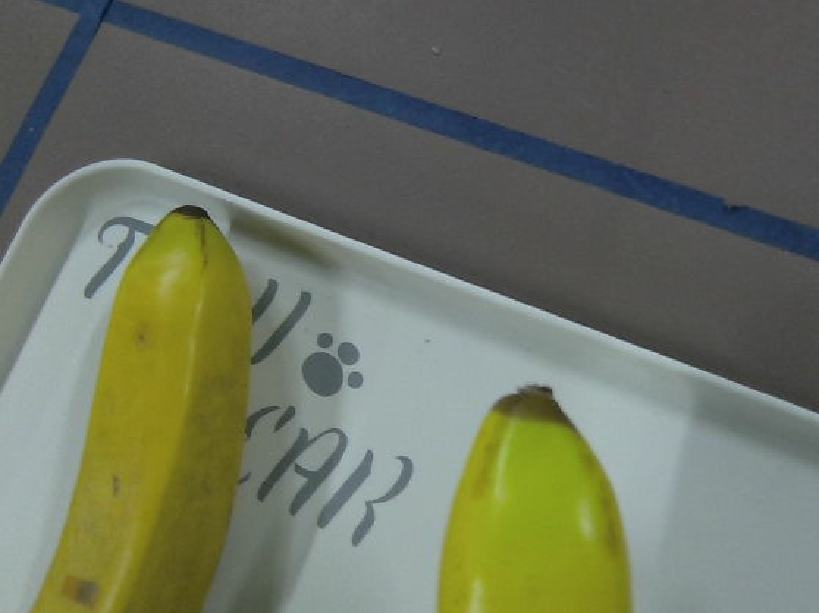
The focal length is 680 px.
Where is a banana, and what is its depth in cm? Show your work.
Location: (132, 571)
Opposite edges: (88, 429), (237, 475)
Span in the image = sqrt((237 - 88)**2 + (475 - 429)**2) = 156 px
True span ~ 4.1 cm
Distance = focal length * true span / span in the image = 680 * 4.1 / 156 = 17.9 cm
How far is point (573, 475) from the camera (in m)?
0.120
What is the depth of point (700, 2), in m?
0.228
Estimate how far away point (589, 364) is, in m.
0.203
